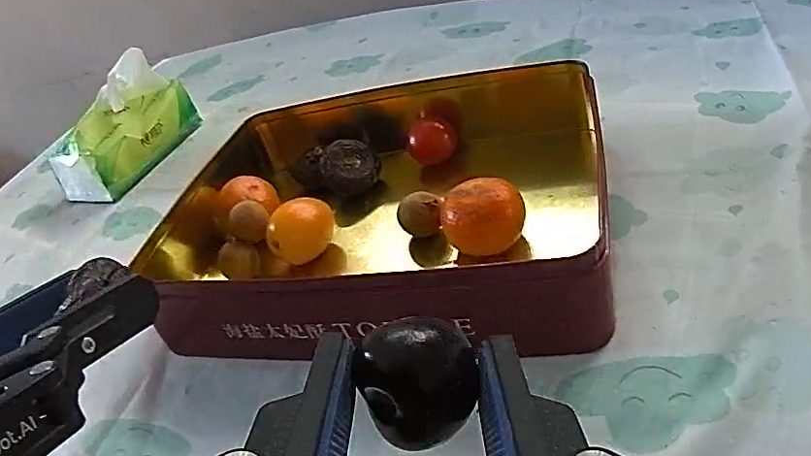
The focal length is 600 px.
### Suppose the photo is turned upside down. Does the smooth dark fruit near (416, 370) end up nearer the bottom than the red tomato near (432, 142)? Format: JSON
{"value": "no"}

### If the smooth dark fruit near (416, 370) were moved to exactly where the red tomato near (432, 142) is, would it look bigger in the photo? Format: JSON
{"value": "no"}

